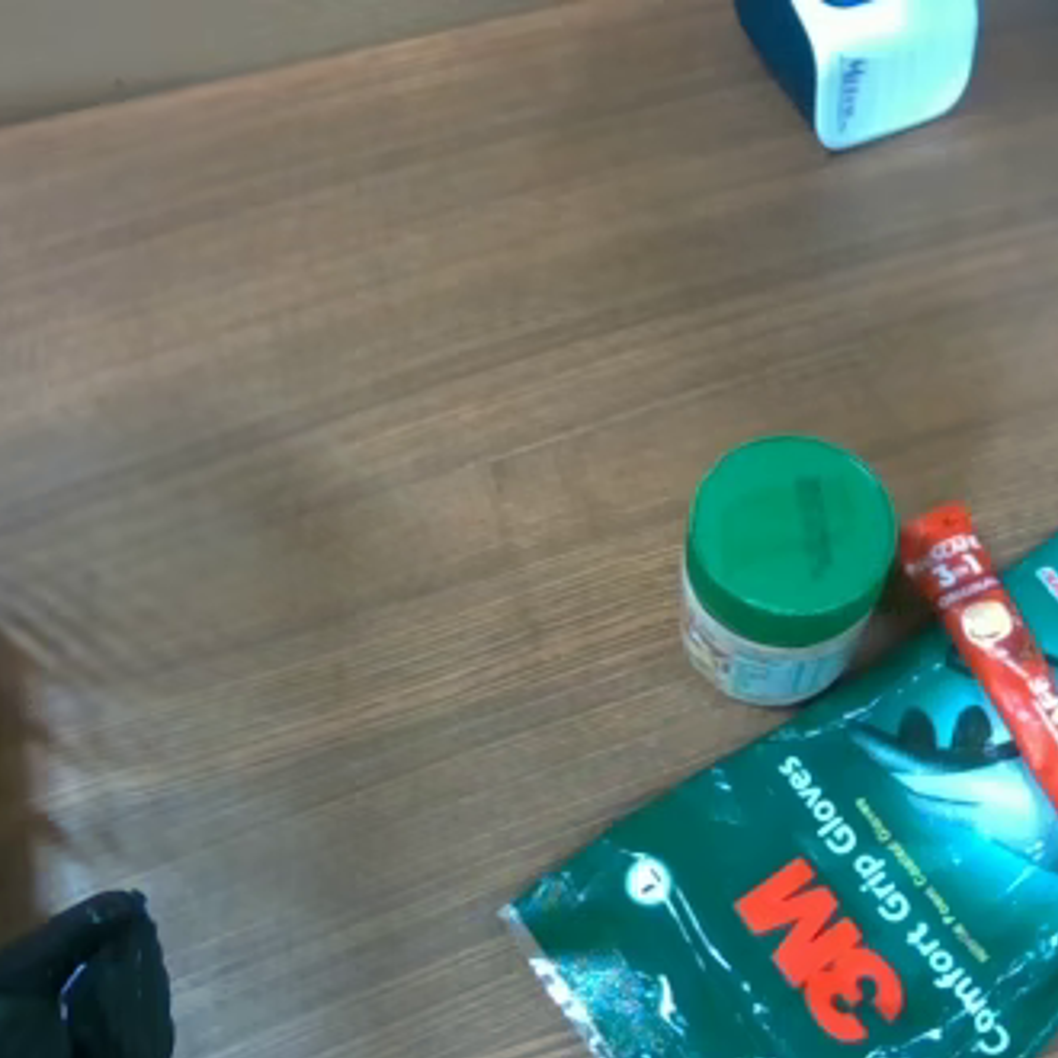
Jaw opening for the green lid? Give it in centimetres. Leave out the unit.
6.4
